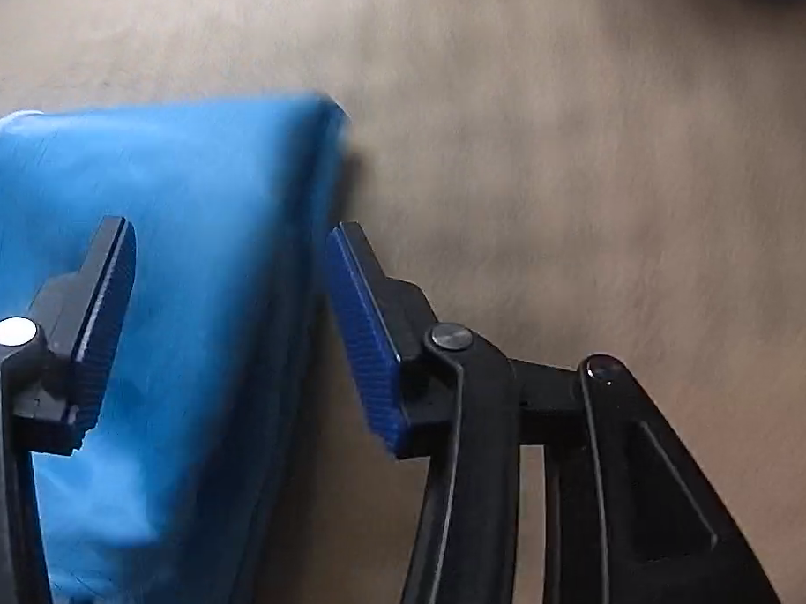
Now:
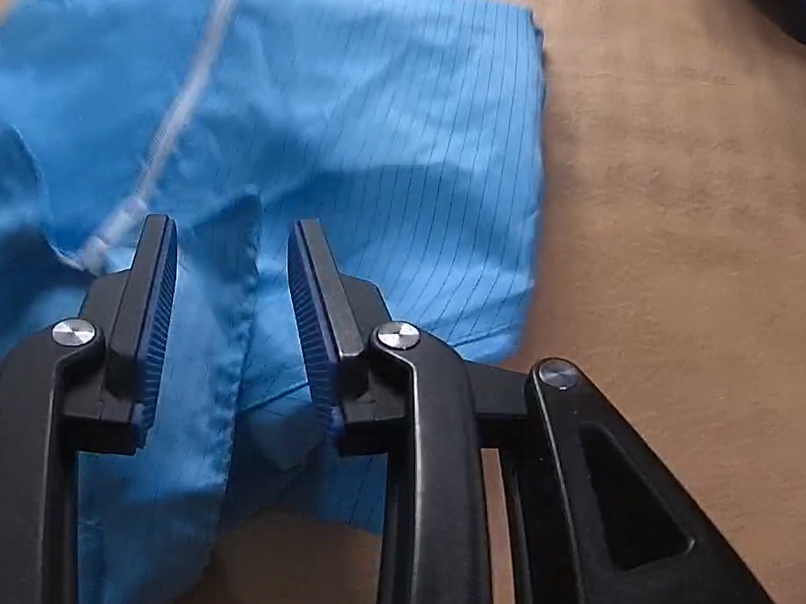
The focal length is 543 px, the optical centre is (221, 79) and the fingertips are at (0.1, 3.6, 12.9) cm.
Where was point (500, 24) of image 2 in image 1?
[254, 134]
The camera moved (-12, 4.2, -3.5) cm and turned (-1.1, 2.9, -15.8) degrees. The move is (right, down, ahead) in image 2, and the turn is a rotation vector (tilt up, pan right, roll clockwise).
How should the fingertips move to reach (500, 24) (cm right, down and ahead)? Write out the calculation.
In image 1: (254, 134)
Lens distortion: too large to triangulate
Depth by eye ≈ 20.9 cm
Right of the camera ≈ 11.9 cm
Down from the camera ≈ -2.4 cm
From the fingertips = (right, down, depth) − fingertips = (11.9, -2.4, 20.9) − (0.1, 3.6, 12.9) = (11.8, -6.0, 8.0) cm
Would the fingertips close on that exact spot? no
